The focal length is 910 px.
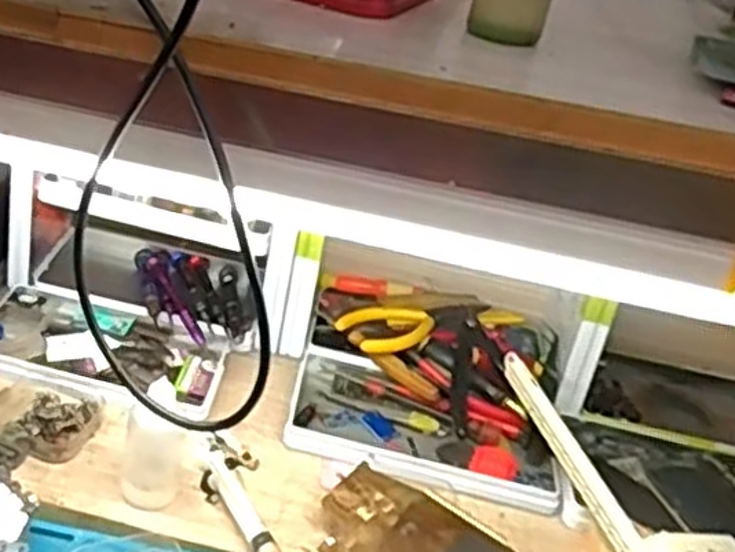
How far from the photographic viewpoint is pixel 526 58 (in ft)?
1.491

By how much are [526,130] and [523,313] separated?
1.298 feet

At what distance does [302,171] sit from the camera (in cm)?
40.6

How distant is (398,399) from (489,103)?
339mm

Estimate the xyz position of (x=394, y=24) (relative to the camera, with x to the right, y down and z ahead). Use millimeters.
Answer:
(13, -127, 454)

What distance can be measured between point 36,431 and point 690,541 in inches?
14.98

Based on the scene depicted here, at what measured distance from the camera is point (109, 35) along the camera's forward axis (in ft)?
1.254

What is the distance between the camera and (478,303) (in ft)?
2.509

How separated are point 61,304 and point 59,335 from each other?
4.7 cm

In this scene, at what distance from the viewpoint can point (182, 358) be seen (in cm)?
67.4

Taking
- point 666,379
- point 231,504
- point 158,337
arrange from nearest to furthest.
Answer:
point 231,504 < point 158,337 < point 666,379

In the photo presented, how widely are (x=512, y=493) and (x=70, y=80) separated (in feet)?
1.306

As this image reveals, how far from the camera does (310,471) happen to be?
60.9cm

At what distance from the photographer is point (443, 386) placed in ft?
2.228

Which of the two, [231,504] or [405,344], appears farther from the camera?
[405,344]

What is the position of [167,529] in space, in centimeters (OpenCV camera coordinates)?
(-11.8, 14.7, 53.5)

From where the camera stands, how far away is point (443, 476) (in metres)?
0.623

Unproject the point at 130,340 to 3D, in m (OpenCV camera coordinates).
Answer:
(-0.181, 0.050, 0.680)

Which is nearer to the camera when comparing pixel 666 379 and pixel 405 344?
pixel 405 344

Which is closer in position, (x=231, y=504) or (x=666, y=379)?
(x=231, y=504)

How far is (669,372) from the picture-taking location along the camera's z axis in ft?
2.579

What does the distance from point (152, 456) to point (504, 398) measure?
264 millimetres

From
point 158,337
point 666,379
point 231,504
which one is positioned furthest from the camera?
point 666,379
